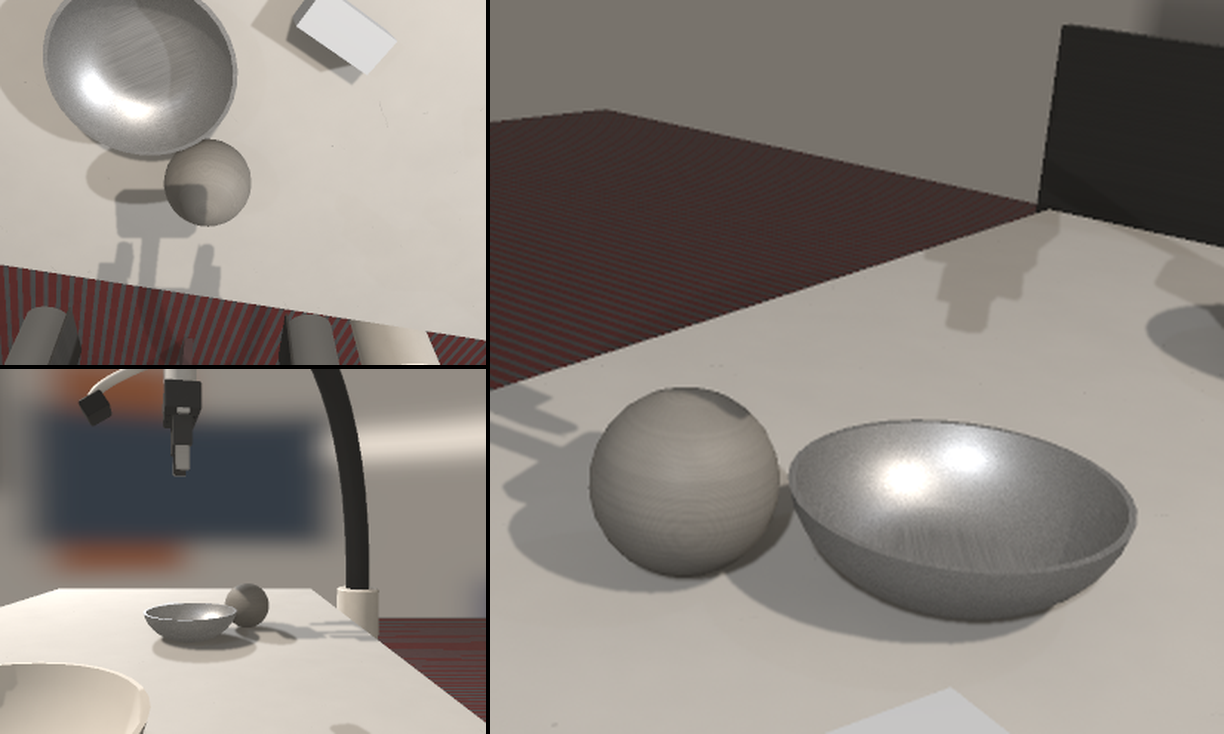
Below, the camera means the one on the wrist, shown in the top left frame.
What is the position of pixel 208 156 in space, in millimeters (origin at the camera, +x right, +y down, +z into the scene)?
(-25, -19, 310)

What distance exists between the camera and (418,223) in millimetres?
415

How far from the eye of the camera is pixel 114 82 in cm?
31.6

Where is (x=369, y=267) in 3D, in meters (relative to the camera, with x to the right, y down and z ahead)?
(0.126, 0.084, 0.450)

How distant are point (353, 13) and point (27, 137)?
26.4 centimetres

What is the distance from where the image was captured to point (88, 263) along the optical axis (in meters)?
0.437

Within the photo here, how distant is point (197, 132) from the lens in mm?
313

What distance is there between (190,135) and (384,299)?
294 mm

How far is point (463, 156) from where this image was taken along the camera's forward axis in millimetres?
371

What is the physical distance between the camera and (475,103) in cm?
34.1

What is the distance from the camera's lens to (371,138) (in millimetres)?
358

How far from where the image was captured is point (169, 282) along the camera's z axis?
457mm

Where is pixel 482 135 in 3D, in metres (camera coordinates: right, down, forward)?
(0.192, -0.038, 0.359)

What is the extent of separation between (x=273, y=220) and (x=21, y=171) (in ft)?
0.735

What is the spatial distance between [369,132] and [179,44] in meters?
0.165

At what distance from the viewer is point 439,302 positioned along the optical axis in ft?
1.591
